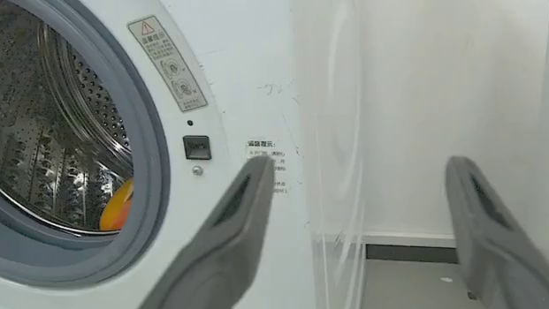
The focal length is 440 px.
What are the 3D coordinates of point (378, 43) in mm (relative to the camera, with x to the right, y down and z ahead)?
(199, -214, 813)

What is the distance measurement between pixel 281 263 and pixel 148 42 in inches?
8.54

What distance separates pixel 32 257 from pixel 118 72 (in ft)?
0.924

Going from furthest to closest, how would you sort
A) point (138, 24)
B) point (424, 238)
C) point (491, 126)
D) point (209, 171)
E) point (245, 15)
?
point (424, 238)
point (491, 126)
point (209, 171)
point (138, 24)
point (245, 15)

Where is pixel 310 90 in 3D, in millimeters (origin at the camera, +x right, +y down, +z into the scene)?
(29, -52, 353)

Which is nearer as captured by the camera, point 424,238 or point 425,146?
point 425,146

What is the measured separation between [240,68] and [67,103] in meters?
0.515

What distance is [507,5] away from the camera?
0.716 meters

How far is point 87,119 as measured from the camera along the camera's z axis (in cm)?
77.8

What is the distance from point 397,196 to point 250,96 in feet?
2.159

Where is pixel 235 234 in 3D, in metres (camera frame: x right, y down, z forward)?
(-0.007, 0.015, 0.088)

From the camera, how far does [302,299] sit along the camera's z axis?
1.330ft

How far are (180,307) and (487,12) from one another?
0.819m

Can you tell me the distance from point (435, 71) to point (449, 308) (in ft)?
1.530

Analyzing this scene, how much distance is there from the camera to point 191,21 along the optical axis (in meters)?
0.333

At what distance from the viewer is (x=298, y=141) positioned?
34.6 centimetres

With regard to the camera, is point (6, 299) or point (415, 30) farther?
point (415, 30)

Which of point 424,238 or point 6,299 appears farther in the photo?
point 424,238

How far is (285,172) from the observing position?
1.173 ft

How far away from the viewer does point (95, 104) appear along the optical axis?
0.773 meters

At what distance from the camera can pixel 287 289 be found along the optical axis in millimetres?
404

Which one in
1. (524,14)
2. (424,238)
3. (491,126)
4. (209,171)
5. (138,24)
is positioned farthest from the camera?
(424,238)

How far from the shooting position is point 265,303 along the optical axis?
0.417 meters
